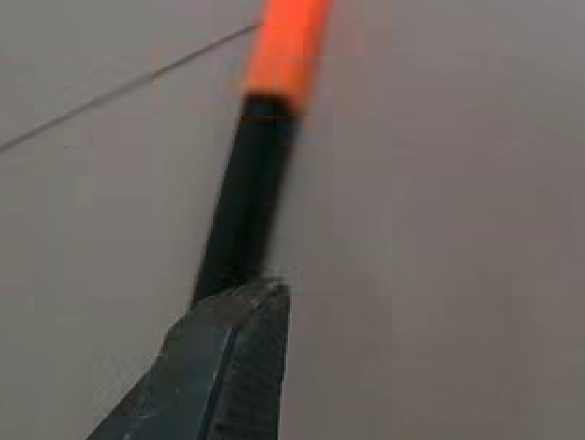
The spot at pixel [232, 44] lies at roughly 7.0 inches from the camera.
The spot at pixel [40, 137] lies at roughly 7.5 inches from the camera.
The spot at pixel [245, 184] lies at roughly 6.1 inches from the camera.
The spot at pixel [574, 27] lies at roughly 5.8 inches from the camera.
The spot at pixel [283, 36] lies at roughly 6.4 inches from the camera.
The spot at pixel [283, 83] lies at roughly 6.2 inches from the camera.
